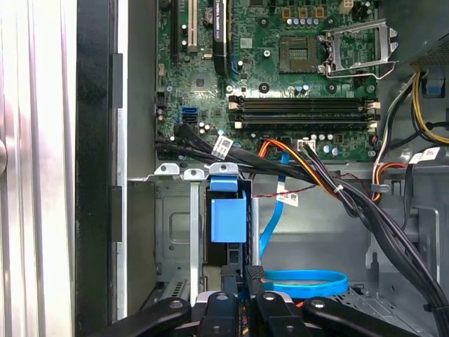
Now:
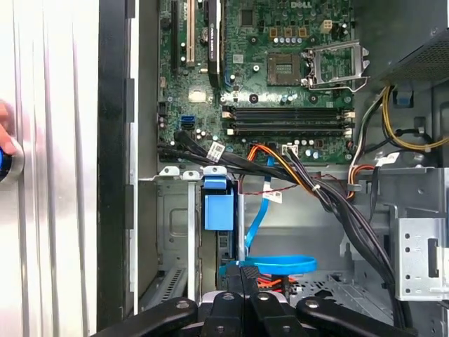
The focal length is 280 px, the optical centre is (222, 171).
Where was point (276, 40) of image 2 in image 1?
[289, 21]
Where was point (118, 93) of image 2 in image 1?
[102, 71]
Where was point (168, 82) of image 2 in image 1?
[168, 70]
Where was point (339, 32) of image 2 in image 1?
[361, 12]
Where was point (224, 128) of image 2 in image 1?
[231, 121]
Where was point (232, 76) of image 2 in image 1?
[240, 63]
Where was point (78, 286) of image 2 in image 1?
[68, 299]
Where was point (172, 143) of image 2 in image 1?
[172, 138]
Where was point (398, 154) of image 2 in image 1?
[438, 149]
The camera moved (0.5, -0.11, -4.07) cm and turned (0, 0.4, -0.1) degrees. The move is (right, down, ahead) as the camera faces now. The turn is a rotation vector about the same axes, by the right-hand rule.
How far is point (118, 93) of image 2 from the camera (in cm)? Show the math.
Match in image 1: (102, 71)
Lens distortion: small
With the camera's turn undone = (102, 71) rotated by (0, -0.4, 0.1) degrees = (100, 70)
Shift in y = 70 - 93 = -23 px
Pixels from centre = 70 - 171 = -101 px
Depth = (focal length × move down - pixels from centre × move ahead) / shift = (280 × (-0.11) - (-101) × (-4.07)) / (-23) = (-30.8 - 411.07) / (-23) = -441.87 / (-23) = 19.2 cm
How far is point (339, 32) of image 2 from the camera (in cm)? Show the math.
Match in image 1: (361, 12)
Lens distortion: small
With the camera's turn undone = (361, 12) rotated by (0, -0.4, 0.1) degrees = (359, 13)
Shift in x = 359 - 339 = 20 px
Pixels from centre = 359 - 222 = 137 px
Depth = (focal length × move right - pixels from centre × move ahead) / shift = (280 × 0.5 - 137 × (-4.07)) / 20 = (140 - (-557.59)) / 20 = 697.59 / 20 = 34.9 cm
